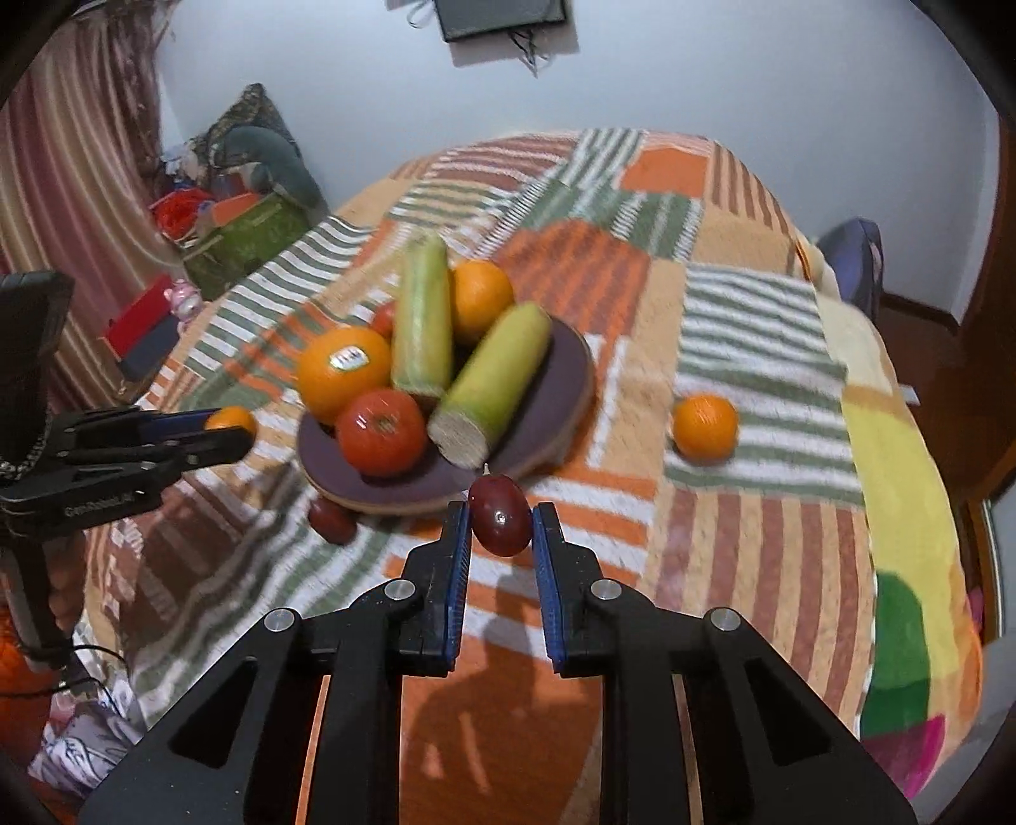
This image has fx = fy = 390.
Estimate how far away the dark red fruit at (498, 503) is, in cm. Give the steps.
Real size ≈ 2.6 cm
Edge pixels: (495, 475), (506, 556)
Size in pixels = √((506 − 495)² + (556 − 475)²) = 82 px
Distance = focal length × real size ÷ size in pixels = 390 × 2.6 ÷ 82 = 12.4 cm
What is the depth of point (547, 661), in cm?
13.4
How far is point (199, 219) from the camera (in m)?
1.06
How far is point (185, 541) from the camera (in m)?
0.19
